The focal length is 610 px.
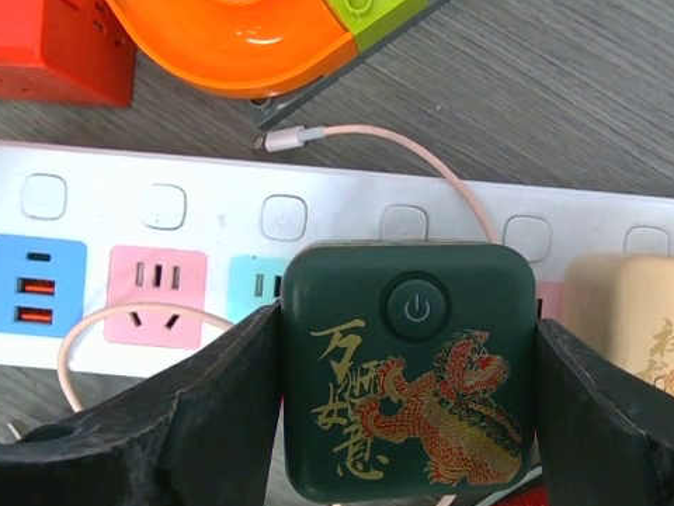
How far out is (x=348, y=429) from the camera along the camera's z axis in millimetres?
129

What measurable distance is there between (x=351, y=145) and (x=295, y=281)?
12.1cm

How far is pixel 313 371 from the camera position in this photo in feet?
0.425

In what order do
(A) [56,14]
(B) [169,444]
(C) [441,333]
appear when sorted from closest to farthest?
1. (B) [169,444]
2. (C) [441,333]
3. (A) [56,14]

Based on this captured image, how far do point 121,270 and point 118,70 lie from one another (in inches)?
3.04

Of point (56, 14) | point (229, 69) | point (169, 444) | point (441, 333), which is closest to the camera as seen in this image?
point (169, 444)

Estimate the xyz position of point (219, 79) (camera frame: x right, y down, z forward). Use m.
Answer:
(-0.040, -0.061, 0.221)

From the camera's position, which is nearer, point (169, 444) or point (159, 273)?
point (169, 444)

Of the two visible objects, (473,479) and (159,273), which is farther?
(159,273)

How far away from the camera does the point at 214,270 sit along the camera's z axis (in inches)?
8.52

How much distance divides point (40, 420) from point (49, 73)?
136mm

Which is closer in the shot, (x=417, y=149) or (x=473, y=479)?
(x=473, y=479)

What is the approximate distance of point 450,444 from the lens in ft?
0.427

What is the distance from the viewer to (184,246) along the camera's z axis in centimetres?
21.8

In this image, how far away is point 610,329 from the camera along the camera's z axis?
145 millimetres

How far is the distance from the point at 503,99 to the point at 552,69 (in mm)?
23

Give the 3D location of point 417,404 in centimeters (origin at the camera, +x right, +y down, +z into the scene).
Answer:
(1.8, 3.3, 13.0)

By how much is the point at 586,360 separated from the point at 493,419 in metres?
0.032

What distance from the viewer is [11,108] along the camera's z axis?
0.260 metres

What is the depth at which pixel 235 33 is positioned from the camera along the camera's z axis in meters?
0.222

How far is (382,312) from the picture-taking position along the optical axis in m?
0.130

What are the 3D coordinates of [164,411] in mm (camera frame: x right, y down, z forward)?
(-24, 22, 89)
